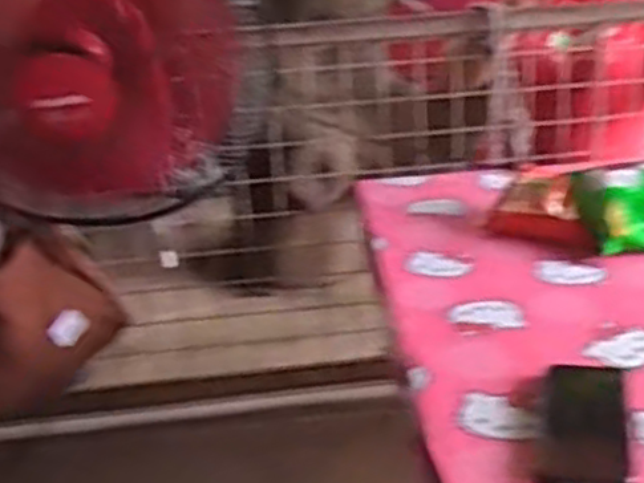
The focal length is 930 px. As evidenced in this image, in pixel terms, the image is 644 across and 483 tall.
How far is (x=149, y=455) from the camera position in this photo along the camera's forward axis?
1622 millimetres

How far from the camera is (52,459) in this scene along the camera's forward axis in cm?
155.5

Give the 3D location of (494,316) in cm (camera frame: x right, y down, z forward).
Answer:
(18.4, 8.0, 98.1)

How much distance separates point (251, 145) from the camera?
134.7 centimetres

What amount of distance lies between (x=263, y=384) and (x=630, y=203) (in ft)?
2.529

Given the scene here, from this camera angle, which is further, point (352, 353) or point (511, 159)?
point (352, 353)

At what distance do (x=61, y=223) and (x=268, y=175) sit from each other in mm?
307

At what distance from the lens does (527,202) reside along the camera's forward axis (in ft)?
4.024

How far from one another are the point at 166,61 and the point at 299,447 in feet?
2.465

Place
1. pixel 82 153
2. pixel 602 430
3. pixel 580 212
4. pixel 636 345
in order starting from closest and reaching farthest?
pixel 602 430
pixel 636 345
pixel 580 212
pixel 82 153

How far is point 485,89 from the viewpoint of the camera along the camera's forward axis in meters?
1.395

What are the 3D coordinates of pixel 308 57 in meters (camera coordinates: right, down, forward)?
(-0.019, -0.270, 1.357)

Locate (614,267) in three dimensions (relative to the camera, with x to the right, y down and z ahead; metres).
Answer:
(0.339, 0.030, 1.060)

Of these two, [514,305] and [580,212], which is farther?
[580,212]

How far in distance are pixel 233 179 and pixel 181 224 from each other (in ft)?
0.351

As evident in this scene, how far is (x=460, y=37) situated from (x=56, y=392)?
830 mm

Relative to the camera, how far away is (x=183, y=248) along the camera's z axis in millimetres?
1459

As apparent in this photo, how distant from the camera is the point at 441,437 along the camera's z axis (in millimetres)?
789

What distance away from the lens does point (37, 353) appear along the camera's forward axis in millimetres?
1411

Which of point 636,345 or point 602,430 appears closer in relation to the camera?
point 602,430

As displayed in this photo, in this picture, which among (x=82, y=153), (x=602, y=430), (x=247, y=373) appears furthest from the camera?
(x=247, y=373)

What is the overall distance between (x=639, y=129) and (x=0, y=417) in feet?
3.859

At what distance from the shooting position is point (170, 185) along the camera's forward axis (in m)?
1.387
